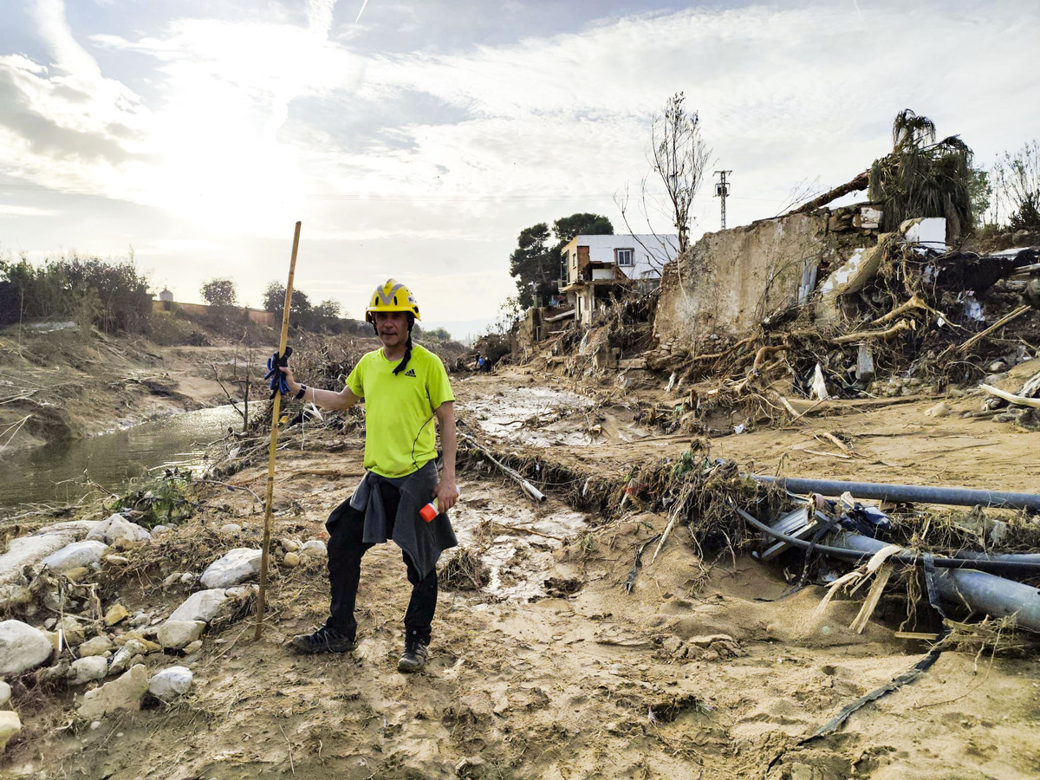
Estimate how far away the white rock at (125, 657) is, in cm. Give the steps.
Endpoints: (108, 672), (142, 643)
Actual size: about 19.9 cm
Size in the image = sqrt((142 - 108)^2 + (672 - 643)^2) = 45 px
Focal length: about 570 px
Distance from the camera = focal length * actual size / size in the image = 570 * 19.9 / 45 = 252.1 cm
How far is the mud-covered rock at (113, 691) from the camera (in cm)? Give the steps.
Endpoints: (79, 714), (148, 677)
Actual size: about 32.4 cm
Size in the image = sqrt((148 - 79)^2 + (714 - 677)^2) = 78 px
Distance from the camera = focal length * actual size / size in the image = 570 * 32.4 / 78 = 236.8 cm
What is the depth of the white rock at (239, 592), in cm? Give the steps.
Endpoints: (226, 595), (258, 588)
Actual size: about 18.3 cm
Size in the image = sqrt((258 - 226)^2 + (595 - 588)^2) = 33 px
Distance from the camera = focal length * actual size / size in the image = 570 * 18.3 / 33 = 316.1 cm
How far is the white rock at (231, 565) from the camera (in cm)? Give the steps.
Endpoints: (200, 583), (262, 553)
Actual size: about 40.2 cm
Size in the image = sqrt((262 - 200)^2 + (583 - 553)^2) = 69 px
Distance from the camera = focal length * actual size / size in the image = 570 * 40.2 / 69 = 332.1 cm
